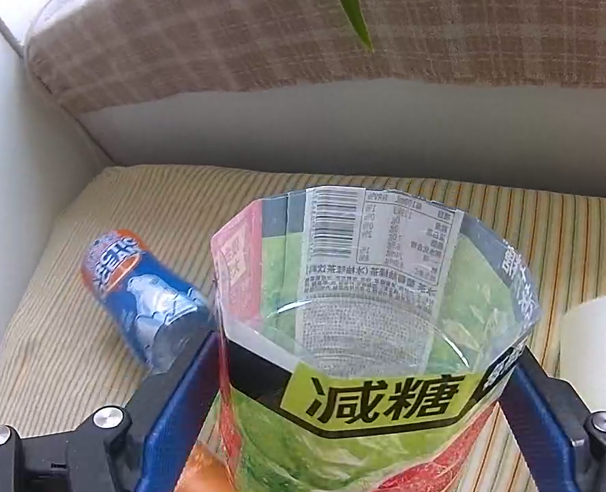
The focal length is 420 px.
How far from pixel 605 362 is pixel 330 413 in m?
0.143

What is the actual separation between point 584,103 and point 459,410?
0.842 ft

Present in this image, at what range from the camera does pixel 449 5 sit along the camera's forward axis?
21.0 cm

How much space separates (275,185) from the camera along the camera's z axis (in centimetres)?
35.6

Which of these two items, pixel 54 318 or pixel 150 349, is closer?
pixel 150 349

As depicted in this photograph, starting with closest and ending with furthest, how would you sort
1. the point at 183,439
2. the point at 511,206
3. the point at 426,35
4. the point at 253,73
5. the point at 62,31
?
the point at 183,439, the point at 426,35, the point at 511,206, the point at 253,73, the point at 62,31

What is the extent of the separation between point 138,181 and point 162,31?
182 mm

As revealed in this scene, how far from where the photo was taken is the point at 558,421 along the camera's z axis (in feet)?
0.229

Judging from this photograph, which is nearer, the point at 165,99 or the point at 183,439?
the point at 183,439

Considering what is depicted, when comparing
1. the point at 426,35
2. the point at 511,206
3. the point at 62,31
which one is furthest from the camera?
the point at 62,31

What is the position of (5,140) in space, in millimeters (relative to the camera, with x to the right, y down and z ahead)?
(-396, -127, 436)

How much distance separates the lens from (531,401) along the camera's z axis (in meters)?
0.081

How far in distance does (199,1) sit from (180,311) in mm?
226

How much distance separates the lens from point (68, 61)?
396 millimetres

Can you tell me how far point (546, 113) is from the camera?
248mm

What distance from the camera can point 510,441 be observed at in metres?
0.192

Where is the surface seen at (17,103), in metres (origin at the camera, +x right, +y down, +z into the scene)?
(-0.387, -0.178, 0.440)

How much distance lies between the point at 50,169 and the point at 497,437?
594mm

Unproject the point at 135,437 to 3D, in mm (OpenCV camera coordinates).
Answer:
(-33, 37, 72)

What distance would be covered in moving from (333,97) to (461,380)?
0.294m

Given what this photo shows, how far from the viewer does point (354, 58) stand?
279mm

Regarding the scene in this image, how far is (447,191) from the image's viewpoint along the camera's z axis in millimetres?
289

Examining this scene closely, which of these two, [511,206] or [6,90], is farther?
[6,90]
